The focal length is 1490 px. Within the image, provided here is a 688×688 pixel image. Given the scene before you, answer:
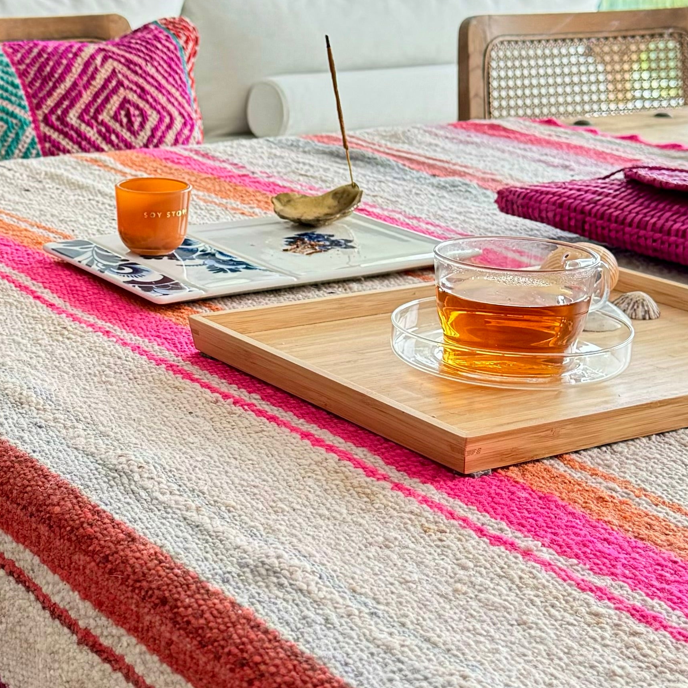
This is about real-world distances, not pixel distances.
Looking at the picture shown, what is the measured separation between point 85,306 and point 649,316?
0.33 meters

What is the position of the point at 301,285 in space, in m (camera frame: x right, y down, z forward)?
(-0.03, -0.04, 0.92)

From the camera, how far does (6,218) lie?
1.08 m

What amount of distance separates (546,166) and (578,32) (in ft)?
2.11

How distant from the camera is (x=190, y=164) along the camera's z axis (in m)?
1.29

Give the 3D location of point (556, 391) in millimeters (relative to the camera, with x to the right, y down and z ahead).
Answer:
(103, 23, 747)

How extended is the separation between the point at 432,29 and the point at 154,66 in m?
1.13

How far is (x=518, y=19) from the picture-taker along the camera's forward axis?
1.83 m

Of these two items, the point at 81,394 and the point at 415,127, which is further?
the point at 415,127

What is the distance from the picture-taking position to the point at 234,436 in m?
0.68

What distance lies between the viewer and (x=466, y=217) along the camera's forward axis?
1118 mm

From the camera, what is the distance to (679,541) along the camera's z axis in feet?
1.95

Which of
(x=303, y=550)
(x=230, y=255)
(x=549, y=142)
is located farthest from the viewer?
(x=549, y=142)

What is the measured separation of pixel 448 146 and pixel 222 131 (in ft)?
4.15

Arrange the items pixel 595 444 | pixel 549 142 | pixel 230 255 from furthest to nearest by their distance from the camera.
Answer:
pixel 549 142, pixel 230 255, pixel 595 444

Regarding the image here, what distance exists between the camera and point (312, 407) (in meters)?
0.73

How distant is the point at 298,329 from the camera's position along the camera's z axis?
0.84m

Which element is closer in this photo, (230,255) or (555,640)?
(555,640)

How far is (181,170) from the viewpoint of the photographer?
49.6 inches

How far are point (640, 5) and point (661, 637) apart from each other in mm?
5290

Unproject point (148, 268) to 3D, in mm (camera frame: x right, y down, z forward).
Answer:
(-123, -47, 927)

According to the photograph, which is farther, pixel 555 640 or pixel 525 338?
pixel 525 338

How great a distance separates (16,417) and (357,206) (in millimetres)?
477
